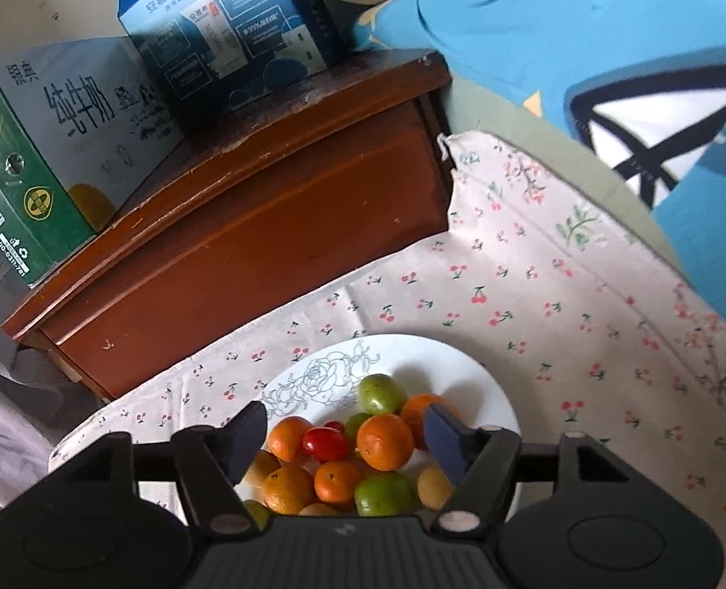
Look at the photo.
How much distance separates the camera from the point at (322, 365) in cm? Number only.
29.2
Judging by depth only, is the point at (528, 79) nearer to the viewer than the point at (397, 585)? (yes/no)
no
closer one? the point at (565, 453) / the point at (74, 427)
point at (565, 453)
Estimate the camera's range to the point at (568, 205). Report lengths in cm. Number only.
19.7
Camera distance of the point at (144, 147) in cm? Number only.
38.6
